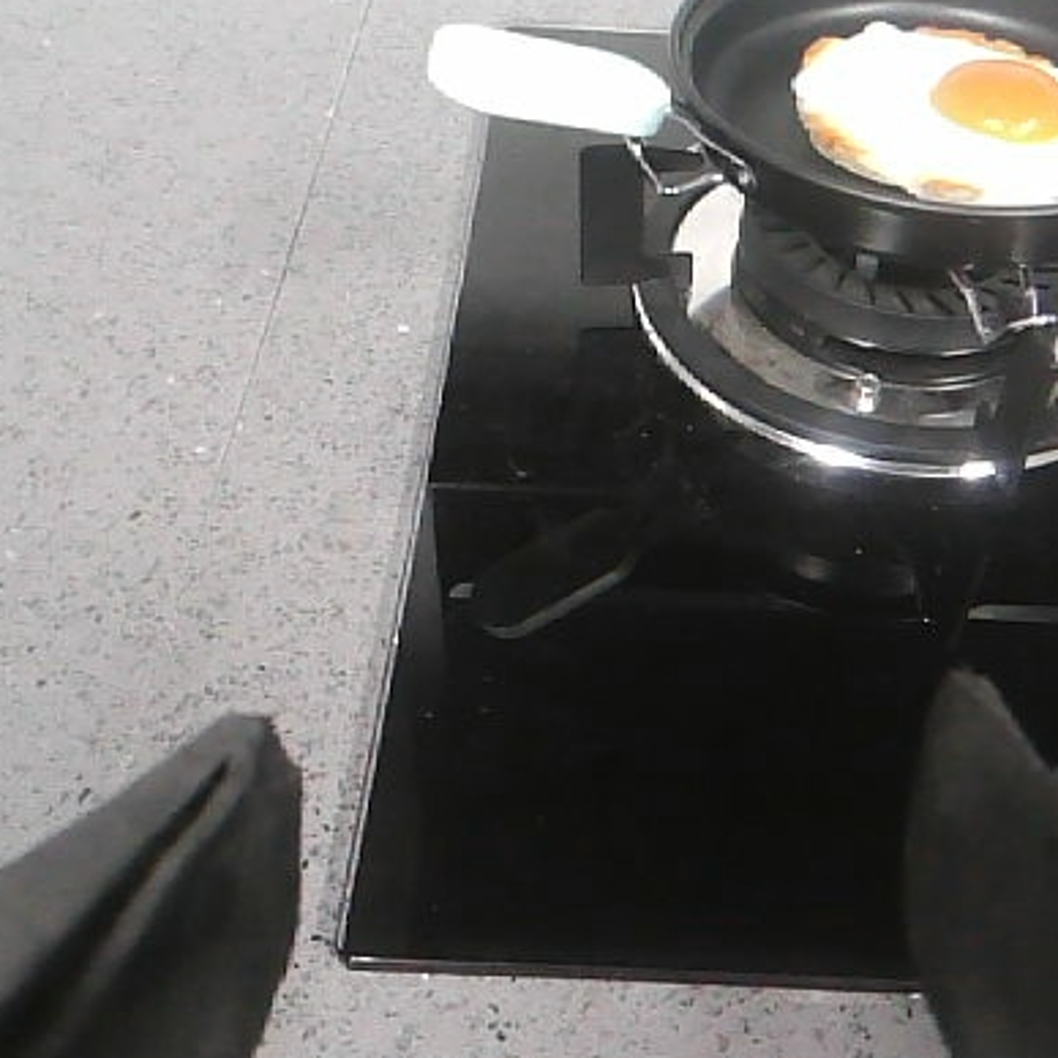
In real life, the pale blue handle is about 63 mm long.
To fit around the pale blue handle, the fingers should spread 22 mm.
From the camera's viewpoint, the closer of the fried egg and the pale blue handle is the pale blue handle.
